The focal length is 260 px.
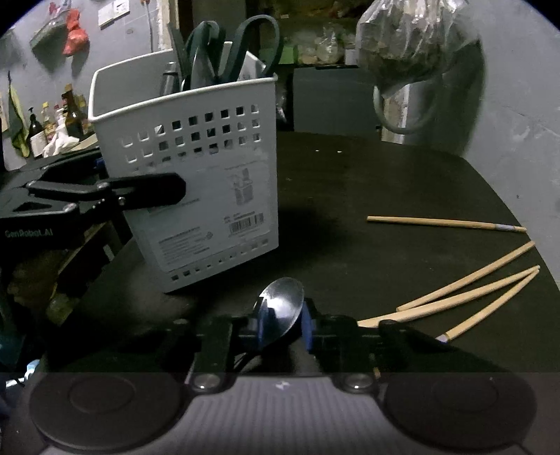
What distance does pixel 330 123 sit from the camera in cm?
104.6

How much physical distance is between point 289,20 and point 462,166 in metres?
1.784

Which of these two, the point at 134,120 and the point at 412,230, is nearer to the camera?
the point at 134,120

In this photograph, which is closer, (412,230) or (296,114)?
(412,230)

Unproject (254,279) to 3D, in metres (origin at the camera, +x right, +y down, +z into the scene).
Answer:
(-0.023, 0.028, 0.201)

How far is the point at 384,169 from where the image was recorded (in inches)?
14.07

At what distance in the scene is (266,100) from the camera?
0.476ft

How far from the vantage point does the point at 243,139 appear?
15.5cm

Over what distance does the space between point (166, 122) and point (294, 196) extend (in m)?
0.193

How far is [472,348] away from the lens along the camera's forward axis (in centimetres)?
13.7

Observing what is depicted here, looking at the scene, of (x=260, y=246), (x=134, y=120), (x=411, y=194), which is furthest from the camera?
(x=411, y=194)

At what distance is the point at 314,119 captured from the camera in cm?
104.7

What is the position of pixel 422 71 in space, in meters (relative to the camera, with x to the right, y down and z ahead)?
(0.244, -0.302, 0.335)

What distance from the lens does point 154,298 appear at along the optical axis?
18.6 cm

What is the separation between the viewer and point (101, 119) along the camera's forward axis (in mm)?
100

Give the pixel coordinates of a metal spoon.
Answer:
(282, 308)

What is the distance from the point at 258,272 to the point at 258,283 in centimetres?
1.2

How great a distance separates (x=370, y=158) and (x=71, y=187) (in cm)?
40.2
